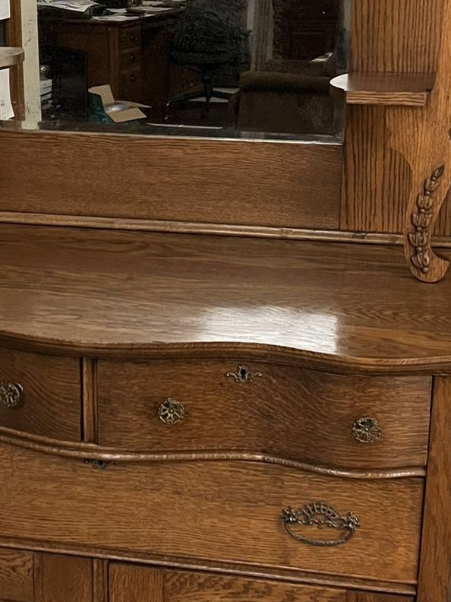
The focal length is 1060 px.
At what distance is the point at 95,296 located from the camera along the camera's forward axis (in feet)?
4.98

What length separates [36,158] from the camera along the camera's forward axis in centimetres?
181

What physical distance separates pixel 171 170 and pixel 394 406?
23.9 inches

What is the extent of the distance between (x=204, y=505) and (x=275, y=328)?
0.93ft

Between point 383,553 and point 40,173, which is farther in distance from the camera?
point 40,173

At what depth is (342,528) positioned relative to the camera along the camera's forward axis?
1466 mm

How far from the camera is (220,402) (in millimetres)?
1441

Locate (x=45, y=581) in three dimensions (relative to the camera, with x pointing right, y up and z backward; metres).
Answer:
(-0.27, -0.41, -1.58)

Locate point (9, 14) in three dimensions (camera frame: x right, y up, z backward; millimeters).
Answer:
(-366, 486, -1754)

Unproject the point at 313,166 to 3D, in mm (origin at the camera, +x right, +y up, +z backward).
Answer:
(144, 221, -1734)

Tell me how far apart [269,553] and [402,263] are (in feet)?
1.62

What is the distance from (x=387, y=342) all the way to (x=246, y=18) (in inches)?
25.1

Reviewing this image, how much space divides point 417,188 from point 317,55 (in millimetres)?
294

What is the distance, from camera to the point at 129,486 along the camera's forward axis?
1506 mm

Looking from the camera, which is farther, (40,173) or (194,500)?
(40,173)

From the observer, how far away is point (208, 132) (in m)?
1.76

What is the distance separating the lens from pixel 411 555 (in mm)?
1472

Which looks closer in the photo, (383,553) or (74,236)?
(383,553)

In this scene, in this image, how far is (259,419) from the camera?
4.74 ft

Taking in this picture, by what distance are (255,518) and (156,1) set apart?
0.84 m

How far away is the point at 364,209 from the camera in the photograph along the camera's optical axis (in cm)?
173
